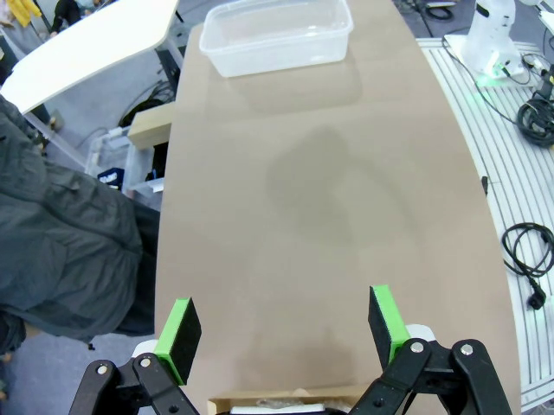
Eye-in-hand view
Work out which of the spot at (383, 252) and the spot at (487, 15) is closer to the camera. the spot at (383, 252)
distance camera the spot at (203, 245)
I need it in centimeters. 53.2 cm
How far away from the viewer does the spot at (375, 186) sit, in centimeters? 52.0 cm
